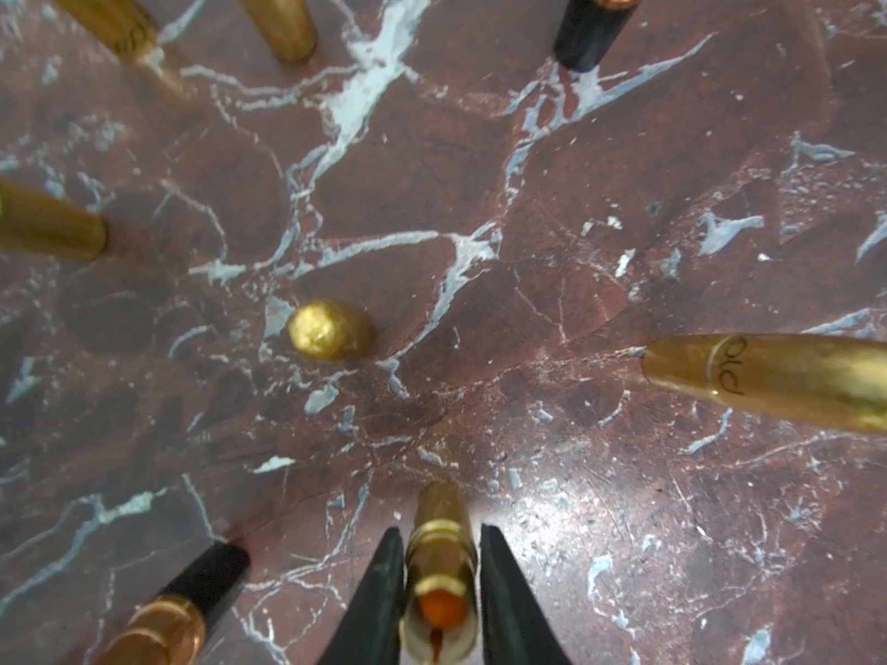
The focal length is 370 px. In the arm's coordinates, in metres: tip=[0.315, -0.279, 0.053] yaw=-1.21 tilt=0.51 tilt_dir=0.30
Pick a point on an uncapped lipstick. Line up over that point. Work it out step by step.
Uncapped lipstick: at (439, 576)
Where the gripper would land: (441, 541)
Offset right in the image ≈ -0.001 m
Offset up in the image ≈ 0.000 m
Image right, in the arm's axes = (cos(yaw), sin(yaw)) = (cos(-1.21), sin(-1.21)) = (0.353, -0.936)
Image up, in the arm's axes = (-sin(yaw), cos(yaw)) = (0.936, 0.353)
Move = offset right * image right + offset up * image up = -0.001 * (0.353, -0.936) + 0.000 * (0.936, 0.353) = (0.000, 0.001) m
Goal = tip + move = (0.315, -0.279) + (0.000, 0.001) = (0.315, -0.278) m
Length of the move = sqrt(0.000^2 + 0.001^2) = 0.001 m
Lined up before the move (within 0.02 m)? 0.001 < 0.02, so yes
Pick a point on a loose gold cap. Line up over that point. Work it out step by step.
Loose gold cap: at (328, 338)
Where the gripper would land: (441, 541)
Offset right in the image ≈ -0.030 m
Offset up in the image ≈ 0.049 m
Image right, in the arm's axes = (cos(yaw), sin(yaw)) = (cos(-1.21), sin(-1.21)) = (0.353, -0.936)
Image up, in the arm's axes = (-sin(yaw), cos(yaw)) = (0.936, 0.353)
Move = offset right * image right + offset up * image up = -0.030 * (0.353, -0.936) + 0.049 * (0.936, 0.353) = (0.035, 0.045) m
Goal = tip + move = (0.315, -0.279) + (0.035, 0.045) = (0.350, -0.234) m
Length of the move = sqrt(0.035^2 + 0.045^2) = 0.057 m
Lined up before the move (within 0.02 m)? 0.057 >= 0.02, so no
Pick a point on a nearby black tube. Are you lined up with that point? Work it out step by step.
Nearby black tube: at (209, 576)
Where the gripper would land: (441, 541)
Offset right in the image ≈ -0.072 m
Offset up in the image ≈ -0.020 m
Image right, in the arm's axes = (cos(yaw), sin(yaw)) = (cos(-1.21), sin(-1.21)) = (0.353, -0.936)
Image up, in the arm's axes = (-sin(yaw), cos(yaw)) = (0.936, 0.353)
Move = offset right * image right + offset up * image up = -0.072 * (0.353, -0.936) + (-0.020) * (0.936, 0.353) = (-0.044, 0.060) m
Goal = tip + move = (0.315, -0.279) + (-0.044, 0.060) = (0.271, -0.219) m
Length of the move = sqrt((-0.044)^2 + 0.060^2) = 0.074 m
Lined up (within 0.02 m)? 0.074 >= 0.02, so no
